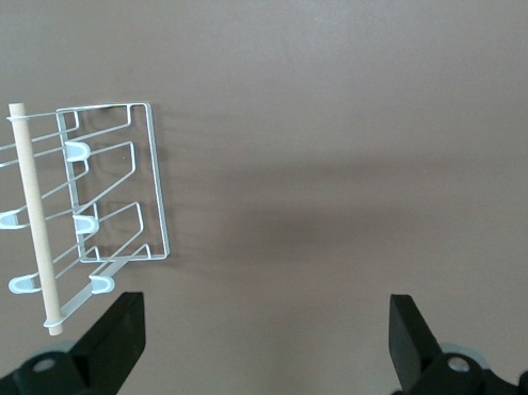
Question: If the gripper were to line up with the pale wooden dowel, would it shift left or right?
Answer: left

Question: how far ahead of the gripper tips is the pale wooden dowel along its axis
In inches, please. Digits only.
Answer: 9.9

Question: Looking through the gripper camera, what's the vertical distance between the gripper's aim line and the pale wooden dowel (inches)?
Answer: up: 2.2

